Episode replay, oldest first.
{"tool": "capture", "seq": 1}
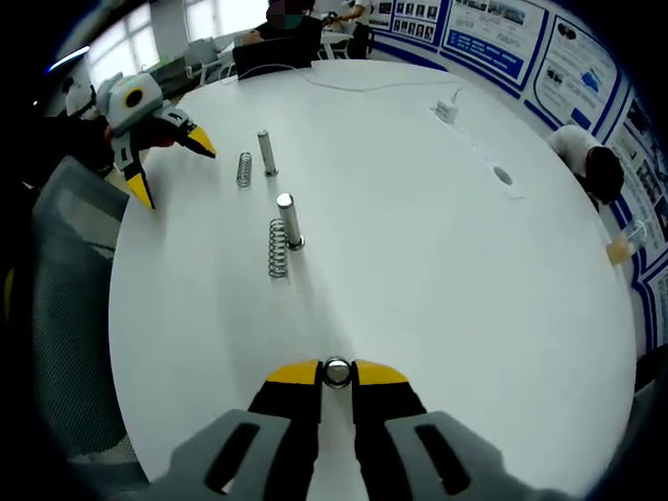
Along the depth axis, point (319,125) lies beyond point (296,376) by 21 cm.
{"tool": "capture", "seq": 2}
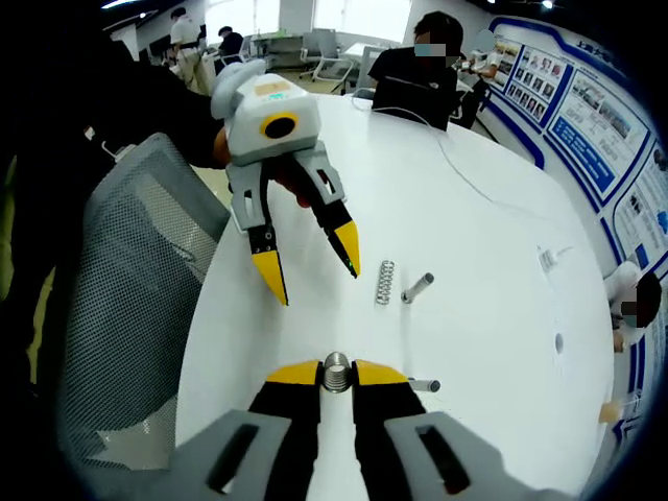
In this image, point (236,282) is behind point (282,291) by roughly 7 cm.
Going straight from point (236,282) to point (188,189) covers 13 cm.
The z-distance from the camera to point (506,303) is 26 cm.
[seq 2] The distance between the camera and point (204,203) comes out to 24 cm.
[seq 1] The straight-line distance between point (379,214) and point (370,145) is 12 cm.
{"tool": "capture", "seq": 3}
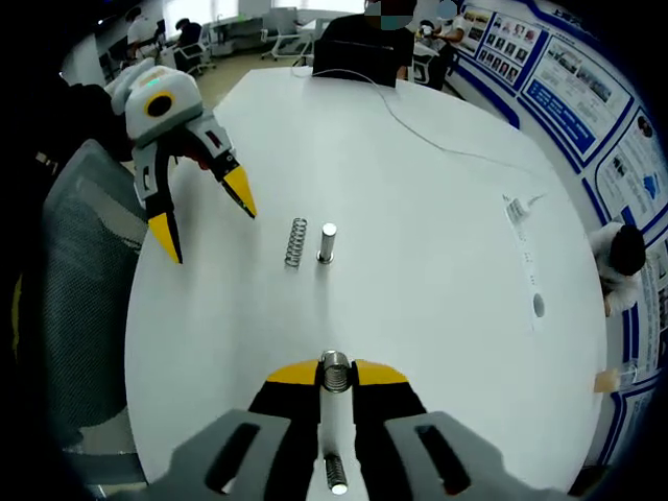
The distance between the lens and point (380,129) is 34 cm.
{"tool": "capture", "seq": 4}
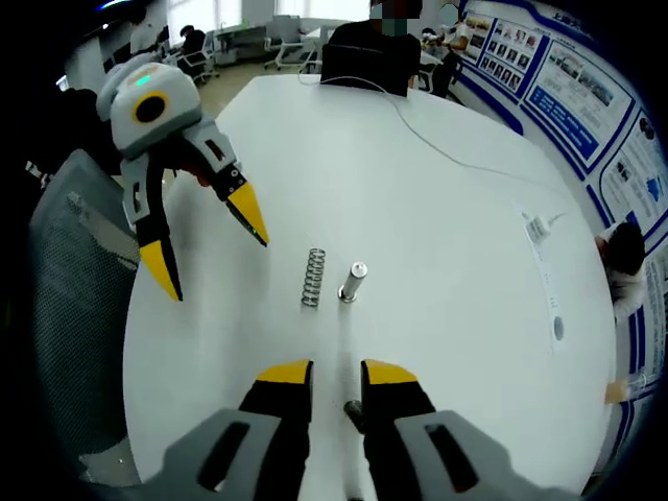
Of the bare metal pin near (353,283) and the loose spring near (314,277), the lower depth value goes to the bare metal pin.
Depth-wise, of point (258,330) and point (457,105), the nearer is point (258,330).
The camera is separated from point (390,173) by 28 cm.
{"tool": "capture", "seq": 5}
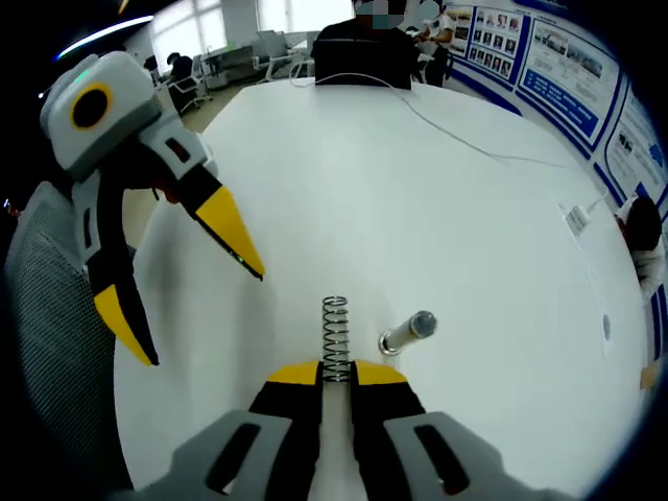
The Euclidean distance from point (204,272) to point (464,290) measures 20 cm.
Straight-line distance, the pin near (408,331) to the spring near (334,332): 6 cm.
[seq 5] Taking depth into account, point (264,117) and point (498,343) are 41 cm apart.
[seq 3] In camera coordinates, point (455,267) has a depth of 25 cm.
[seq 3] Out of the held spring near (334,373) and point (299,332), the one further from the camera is point (299,332).
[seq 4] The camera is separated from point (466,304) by 21 cm.
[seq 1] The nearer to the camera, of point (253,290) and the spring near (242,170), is point (253,290).
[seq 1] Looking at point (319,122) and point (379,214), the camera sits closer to point (379,214).
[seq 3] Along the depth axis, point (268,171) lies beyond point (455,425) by 23 cm.
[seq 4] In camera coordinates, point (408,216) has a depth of 25 cm.
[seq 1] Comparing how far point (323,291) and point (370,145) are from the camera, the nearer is point (323,291).
